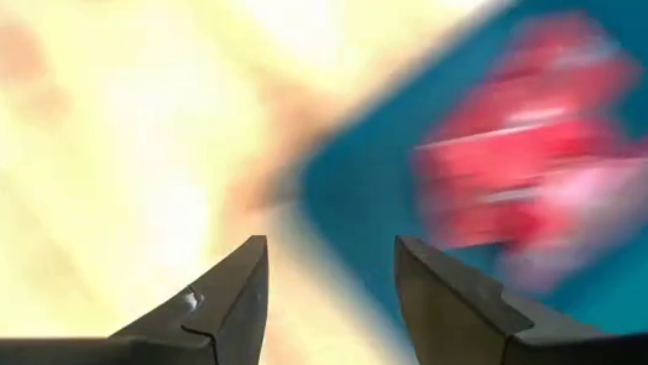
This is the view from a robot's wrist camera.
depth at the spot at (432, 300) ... 8.4 cm
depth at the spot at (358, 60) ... 23.8 cm
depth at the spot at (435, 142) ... 23.8 cm
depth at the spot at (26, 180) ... 21.4 cm
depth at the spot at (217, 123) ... 22.7 cm
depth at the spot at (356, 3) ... 23.8 cm
